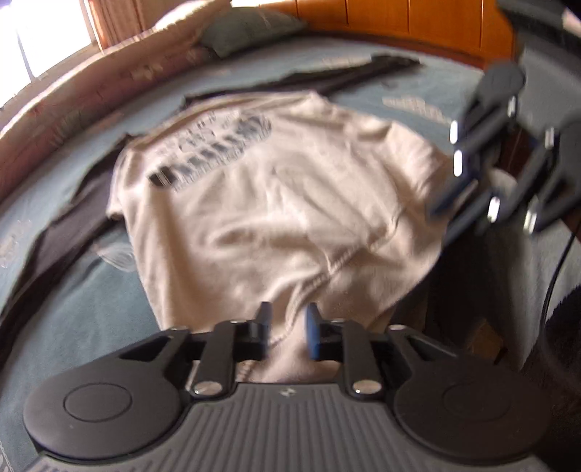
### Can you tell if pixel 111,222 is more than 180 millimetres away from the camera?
yes

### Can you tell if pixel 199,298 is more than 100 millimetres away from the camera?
yes

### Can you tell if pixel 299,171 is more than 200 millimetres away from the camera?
yes

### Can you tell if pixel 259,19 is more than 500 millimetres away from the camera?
yes

